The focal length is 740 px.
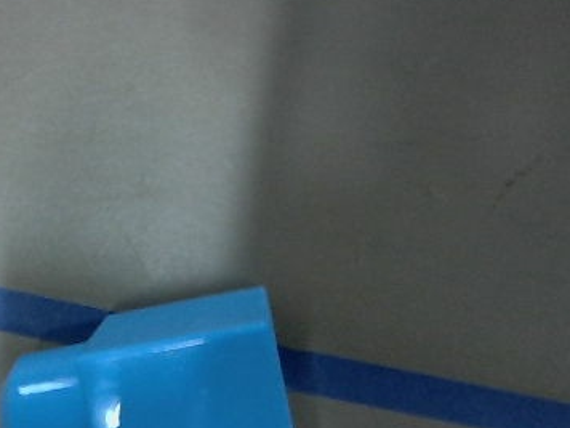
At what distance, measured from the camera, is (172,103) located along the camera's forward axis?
16.2 centimetres

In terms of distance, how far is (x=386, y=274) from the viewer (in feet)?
0.558

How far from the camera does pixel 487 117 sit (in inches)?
6.58

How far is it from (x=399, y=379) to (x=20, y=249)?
0.300ft

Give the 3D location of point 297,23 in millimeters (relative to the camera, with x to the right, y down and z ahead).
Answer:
(3, -41, 162)

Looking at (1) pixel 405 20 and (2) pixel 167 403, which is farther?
(1) pixel 405 20

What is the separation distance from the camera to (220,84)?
16.2cm

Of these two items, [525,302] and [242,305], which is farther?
[525,302]

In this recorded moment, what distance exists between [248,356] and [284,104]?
0.059 m

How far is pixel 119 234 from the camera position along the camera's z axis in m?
0.165

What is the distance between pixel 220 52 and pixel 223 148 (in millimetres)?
21

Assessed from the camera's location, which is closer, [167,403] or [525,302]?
[167,403]

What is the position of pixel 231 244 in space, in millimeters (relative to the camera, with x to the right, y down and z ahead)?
(-12, 7, 167)

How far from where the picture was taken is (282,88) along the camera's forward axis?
163 millimetres

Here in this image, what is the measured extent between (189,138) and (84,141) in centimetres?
2.4

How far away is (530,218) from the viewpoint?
0.170m

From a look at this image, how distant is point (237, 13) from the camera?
0.161 meters

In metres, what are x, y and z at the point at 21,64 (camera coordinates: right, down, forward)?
(-0.058, -0.033, 0.159)

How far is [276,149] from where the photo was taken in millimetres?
165

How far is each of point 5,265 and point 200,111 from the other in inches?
2.23

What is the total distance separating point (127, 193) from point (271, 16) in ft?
0.164
